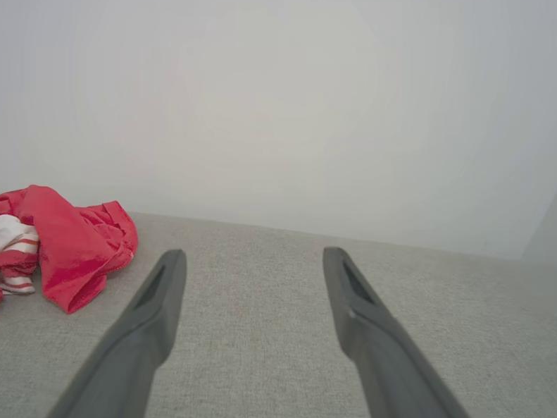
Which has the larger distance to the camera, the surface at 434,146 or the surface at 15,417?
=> the surface at 434,146
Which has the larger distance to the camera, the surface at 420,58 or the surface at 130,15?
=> the surface at 420,58
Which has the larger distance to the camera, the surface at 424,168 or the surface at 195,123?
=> the surface at 424,168
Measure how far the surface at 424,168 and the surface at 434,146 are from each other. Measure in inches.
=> roughly 1.8 inches
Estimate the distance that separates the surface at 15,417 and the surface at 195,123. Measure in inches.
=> roughly 17.3 inches
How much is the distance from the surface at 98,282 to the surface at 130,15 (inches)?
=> roughly 15.0 inches
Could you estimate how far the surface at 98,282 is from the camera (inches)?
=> roughly 11.8 inches
